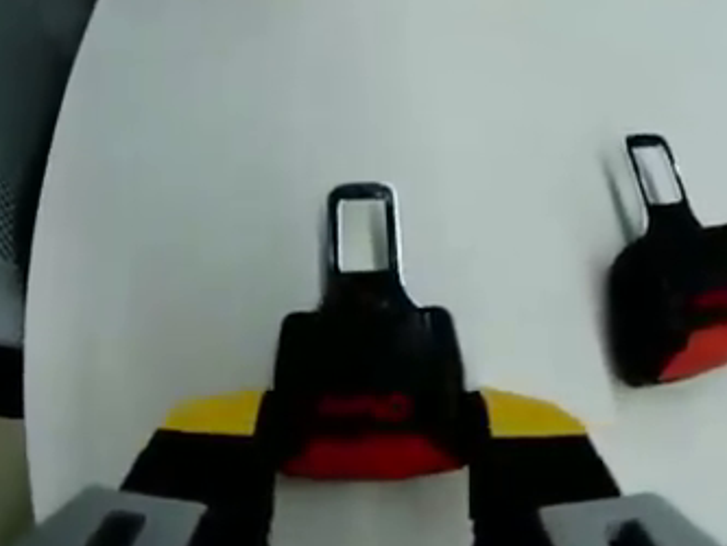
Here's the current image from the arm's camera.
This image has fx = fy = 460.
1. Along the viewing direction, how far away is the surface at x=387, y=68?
That's 17.7 cm.
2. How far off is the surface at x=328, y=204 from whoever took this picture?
It's 15.4 cm away.
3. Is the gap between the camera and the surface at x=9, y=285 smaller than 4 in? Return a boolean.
False
